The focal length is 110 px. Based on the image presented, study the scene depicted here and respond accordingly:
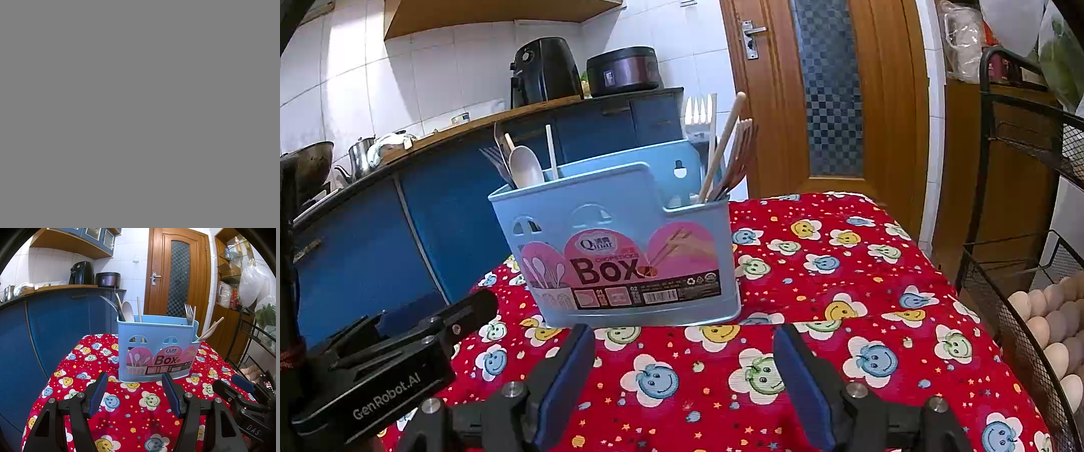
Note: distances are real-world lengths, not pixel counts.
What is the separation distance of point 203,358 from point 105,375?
364 mm

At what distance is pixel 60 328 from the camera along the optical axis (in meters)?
0.47

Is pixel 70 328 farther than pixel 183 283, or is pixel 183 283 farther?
pixel 183 283

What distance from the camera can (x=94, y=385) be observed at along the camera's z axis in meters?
0.09

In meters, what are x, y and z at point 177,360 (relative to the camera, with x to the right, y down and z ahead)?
(0.091, 0.031, 0.217)

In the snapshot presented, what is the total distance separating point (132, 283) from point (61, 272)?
91.1 cm

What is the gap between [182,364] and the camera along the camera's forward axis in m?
0.23

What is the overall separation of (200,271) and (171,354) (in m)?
1.45

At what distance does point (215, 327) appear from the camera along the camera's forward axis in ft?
0.60

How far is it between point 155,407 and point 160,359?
0.09 metres

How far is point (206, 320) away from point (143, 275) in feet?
3.39

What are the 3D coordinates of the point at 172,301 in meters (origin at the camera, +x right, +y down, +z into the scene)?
(0.460, -0.569, 1.222)

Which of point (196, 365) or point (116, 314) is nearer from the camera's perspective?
point (196, 365)

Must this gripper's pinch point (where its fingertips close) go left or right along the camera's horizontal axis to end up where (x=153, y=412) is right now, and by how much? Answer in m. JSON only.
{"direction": "right", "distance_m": 0.030}

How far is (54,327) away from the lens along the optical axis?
42.3cm

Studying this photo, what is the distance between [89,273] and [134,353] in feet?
3.23

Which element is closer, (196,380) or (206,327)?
(196,380)

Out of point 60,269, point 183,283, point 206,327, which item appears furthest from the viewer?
point 206,327

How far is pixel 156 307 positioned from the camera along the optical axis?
129.3 cm

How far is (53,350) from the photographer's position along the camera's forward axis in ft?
1.44

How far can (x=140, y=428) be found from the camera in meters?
0.13

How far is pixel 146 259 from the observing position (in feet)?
3.39

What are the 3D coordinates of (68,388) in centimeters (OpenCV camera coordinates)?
(-14.4, 9.0, 18.1)

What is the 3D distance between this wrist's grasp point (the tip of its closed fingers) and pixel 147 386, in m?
0.09

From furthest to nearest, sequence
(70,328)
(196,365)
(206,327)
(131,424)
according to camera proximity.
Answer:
(206,327), (70,328), (196,365), (131,424)

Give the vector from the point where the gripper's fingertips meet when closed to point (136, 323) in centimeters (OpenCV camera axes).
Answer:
(0.1, -7.1, 3.8)

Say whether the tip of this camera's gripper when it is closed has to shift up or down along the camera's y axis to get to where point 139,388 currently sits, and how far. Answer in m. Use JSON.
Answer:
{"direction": "down", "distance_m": 0.049}
